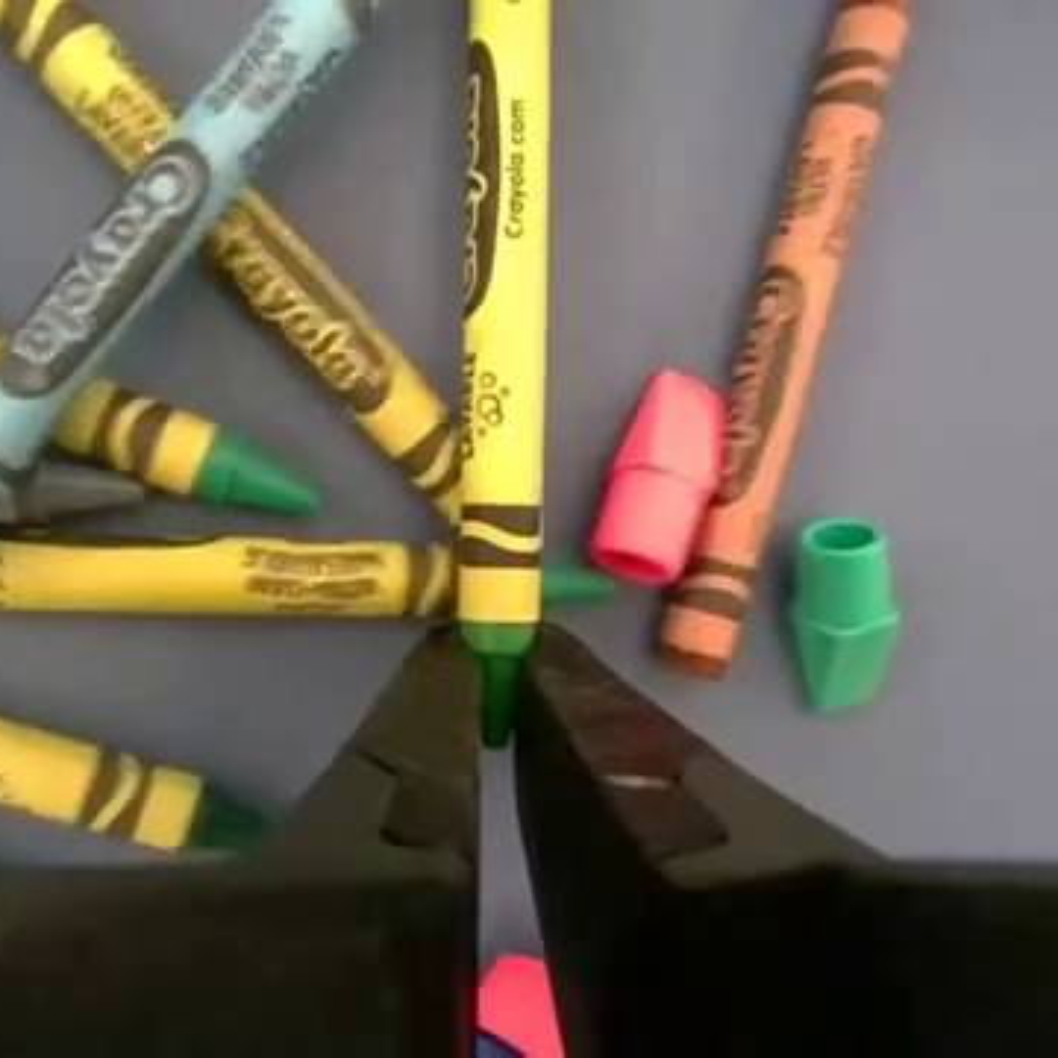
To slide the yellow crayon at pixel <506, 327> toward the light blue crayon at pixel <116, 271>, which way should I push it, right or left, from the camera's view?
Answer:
left
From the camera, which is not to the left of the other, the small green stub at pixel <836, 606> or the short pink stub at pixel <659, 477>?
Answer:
the small green stub
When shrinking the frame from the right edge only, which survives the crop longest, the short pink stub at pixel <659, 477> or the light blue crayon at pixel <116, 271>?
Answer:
the light blue crayon
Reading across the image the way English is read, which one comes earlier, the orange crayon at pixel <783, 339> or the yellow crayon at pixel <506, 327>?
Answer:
the yellow crayon
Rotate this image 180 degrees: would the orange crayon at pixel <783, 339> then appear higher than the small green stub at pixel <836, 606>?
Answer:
no
